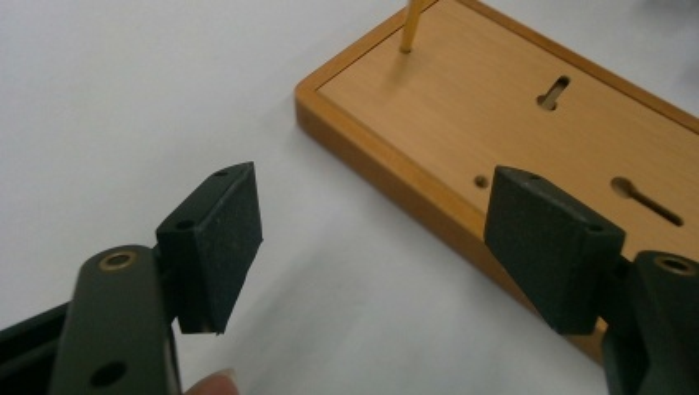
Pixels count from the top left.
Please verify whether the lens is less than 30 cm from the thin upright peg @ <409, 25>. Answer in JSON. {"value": true}
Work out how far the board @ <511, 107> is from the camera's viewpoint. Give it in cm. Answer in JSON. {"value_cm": 15.6}
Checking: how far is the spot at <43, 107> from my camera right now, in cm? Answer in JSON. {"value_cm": 16.4}
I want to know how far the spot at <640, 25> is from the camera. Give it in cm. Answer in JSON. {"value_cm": 22.8}
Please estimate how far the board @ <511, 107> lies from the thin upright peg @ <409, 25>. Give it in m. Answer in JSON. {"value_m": 0.058}
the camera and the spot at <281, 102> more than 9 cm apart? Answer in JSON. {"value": true}
